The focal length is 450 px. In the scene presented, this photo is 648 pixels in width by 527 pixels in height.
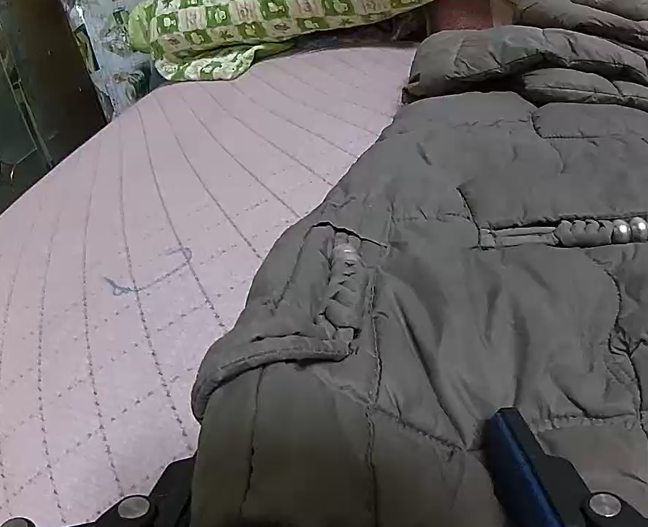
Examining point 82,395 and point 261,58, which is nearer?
point 82,395

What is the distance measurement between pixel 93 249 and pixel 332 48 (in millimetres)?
503

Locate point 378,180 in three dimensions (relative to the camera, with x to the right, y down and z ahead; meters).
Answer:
(0.026, -0.040, 0.211)

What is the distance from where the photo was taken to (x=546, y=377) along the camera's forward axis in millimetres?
112

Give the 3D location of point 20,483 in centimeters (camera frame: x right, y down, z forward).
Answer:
(-13.7, 9.1, 14.5)

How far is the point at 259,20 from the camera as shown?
59.8cm

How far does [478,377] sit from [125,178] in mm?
396

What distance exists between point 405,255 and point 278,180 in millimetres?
170

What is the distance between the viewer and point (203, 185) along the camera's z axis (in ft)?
1.097

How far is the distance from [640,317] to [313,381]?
0.355 ft

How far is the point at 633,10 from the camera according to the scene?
0.923ft

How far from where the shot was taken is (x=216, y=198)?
307mm

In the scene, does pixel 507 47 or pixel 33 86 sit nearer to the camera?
pixel 507 47

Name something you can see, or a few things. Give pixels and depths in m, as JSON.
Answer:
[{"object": "grey padded jacket", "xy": [627, 324], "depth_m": 0.120}, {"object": "pink bed", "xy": [84, 288], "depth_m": 0.252}]

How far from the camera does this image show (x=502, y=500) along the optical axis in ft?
0.268

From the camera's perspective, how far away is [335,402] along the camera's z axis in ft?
0.326

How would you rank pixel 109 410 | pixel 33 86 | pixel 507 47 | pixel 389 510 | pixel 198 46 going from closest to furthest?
pixel 389 510, pixel 109 410, pixel 507 47, pixel 198 46, pixel 33 86

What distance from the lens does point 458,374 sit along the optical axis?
11.7 centimetres
